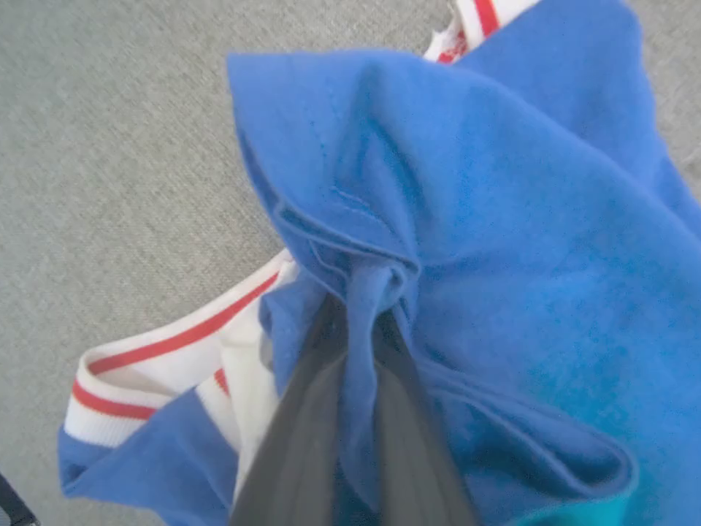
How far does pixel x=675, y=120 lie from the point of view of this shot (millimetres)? Approx. 117 mm.
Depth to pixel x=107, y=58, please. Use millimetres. Approx. 125 mm.
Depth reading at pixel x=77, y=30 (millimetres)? Approx. 124 mm.
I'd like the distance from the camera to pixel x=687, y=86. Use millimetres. Approx. 117 mm.
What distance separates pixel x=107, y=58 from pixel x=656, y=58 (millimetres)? Approx. 190 mm.
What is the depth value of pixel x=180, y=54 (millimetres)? Approx. 123 mm.
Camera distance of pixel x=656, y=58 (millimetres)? Approx. 117 mm.
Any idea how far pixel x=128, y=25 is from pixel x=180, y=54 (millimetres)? Approx. 24 mm.
